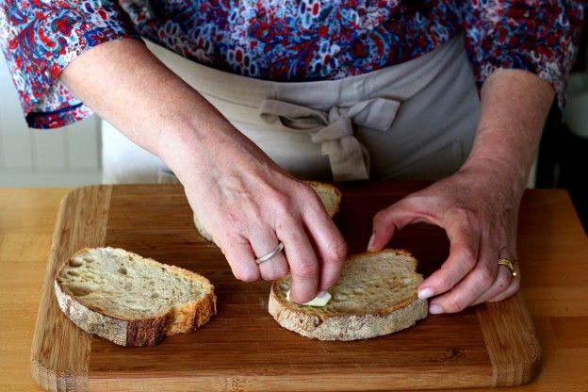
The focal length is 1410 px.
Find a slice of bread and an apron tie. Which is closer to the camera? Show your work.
Slice of bread: pixel (131, 297), depth: about 119.4 cm
Apron tie: pixel (336, 130), depth: about 139.5 cm
Comparison: 119.4 < 139.5
Answer: slice of bread
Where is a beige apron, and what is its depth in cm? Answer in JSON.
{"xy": [332, 121], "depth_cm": 140.8}
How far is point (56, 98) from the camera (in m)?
1.28
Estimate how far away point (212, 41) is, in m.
1.37
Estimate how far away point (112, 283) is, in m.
1.21
